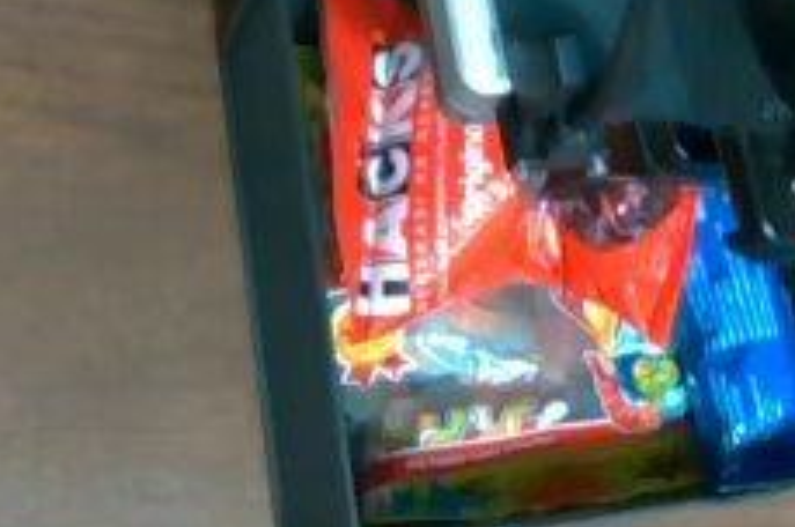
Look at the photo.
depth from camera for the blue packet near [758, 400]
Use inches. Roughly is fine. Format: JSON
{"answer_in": 15}
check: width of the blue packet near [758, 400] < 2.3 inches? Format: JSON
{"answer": true}
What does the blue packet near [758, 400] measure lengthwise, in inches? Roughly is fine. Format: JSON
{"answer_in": 4}
